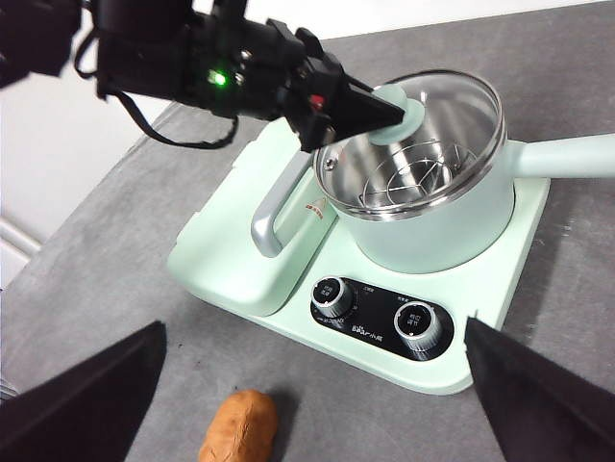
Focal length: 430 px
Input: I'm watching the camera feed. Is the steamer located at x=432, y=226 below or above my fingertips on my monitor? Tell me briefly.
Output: In the photo, the steamer located at x=432, y=226 is above the fingertips.
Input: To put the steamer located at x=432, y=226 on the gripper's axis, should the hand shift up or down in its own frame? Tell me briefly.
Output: Move the gripper down.
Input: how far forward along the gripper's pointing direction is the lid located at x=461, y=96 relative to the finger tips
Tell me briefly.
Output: The lid located at x=461, y=96 is 0.271 metres ahead.
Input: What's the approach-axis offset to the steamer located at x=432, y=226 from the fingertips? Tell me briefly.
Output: 0.201 metres ahead.
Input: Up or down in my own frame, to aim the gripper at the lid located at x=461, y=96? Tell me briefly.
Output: Go up.
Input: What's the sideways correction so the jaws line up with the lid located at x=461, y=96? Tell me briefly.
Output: For the lid located at x=461, y=96: 0.121 metres right.
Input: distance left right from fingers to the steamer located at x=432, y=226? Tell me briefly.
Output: I'd say 0.088 metres right.
